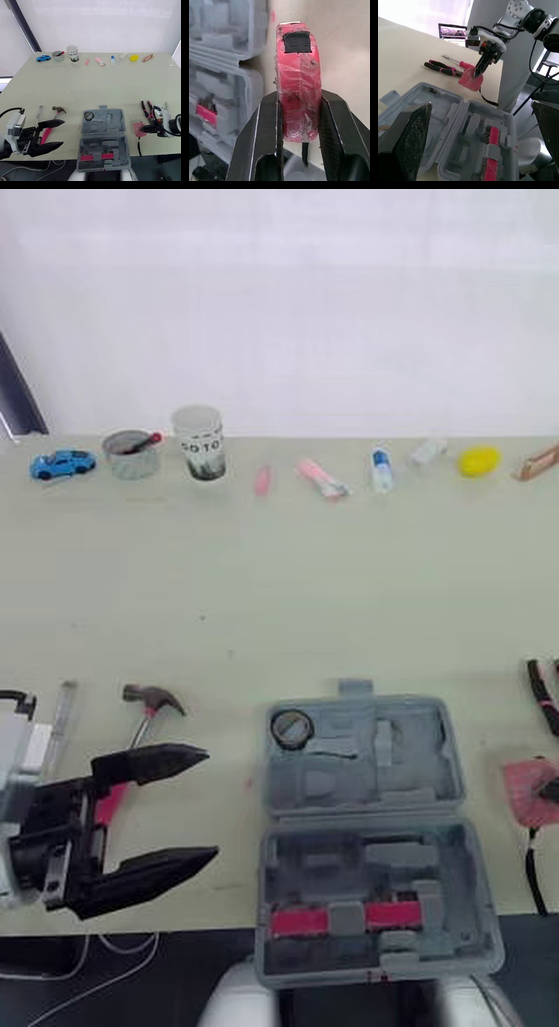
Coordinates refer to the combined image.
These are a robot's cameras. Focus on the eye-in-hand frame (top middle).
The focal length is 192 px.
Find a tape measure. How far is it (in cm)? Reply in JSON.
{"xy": [299, 80], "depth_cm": 7.6}
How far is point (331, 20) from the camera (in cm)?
12.9
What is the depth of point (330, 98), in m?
0.079
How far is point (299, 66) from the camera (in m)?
0.075
